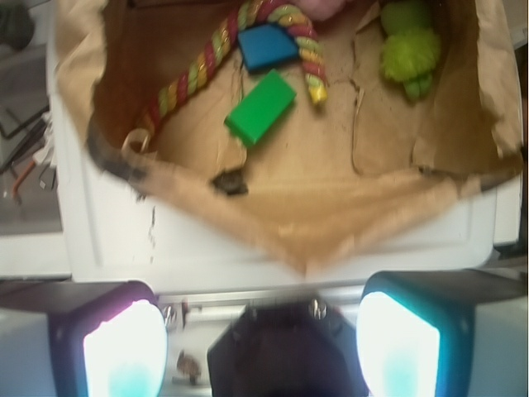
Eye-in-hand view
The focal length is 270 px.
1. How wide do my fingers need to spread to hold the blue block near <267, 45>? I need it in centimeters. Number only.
4.6
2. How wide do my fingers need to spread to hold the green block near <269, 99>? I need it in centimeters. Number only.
3.1
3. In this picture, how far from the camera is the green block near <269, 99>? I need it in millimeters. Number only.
232
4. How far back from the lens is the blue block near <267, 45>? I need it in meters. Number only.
0.230
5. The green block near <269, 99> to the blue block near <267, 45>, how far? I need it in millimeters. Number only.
47
